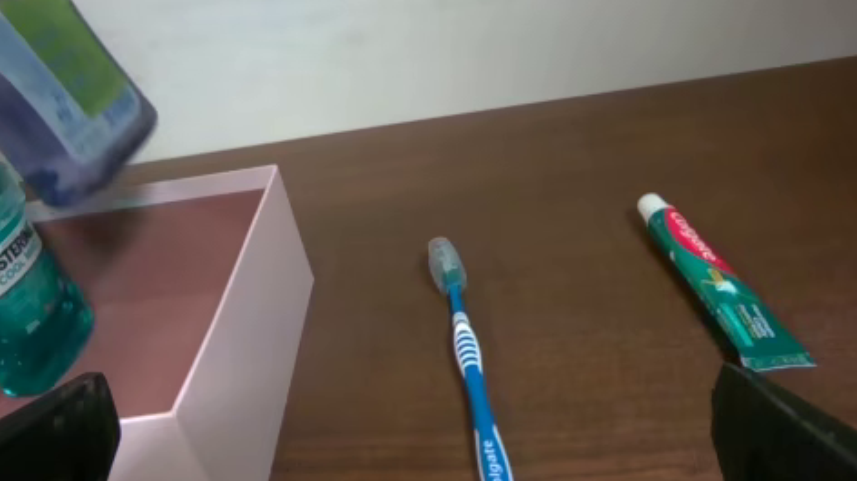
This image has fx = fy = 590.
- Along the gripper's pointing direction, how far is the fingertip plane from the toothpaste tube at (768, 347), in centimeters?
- Around 15.4 cm
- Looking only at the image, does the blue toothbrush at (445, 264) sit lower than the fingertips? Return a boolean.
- False
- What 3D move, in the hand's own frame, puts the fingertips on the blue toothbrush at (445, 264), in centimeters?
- Right 2.8 cm, then down 12.6 cm, then forward 24.6 cm
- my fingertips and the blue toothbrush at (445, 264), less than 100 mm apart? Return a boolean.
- False
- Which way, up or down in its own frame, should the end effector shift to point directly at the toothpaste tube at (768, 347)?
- Down
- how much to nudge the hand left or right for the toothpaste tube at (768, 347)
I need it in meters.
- Right 0.178 m
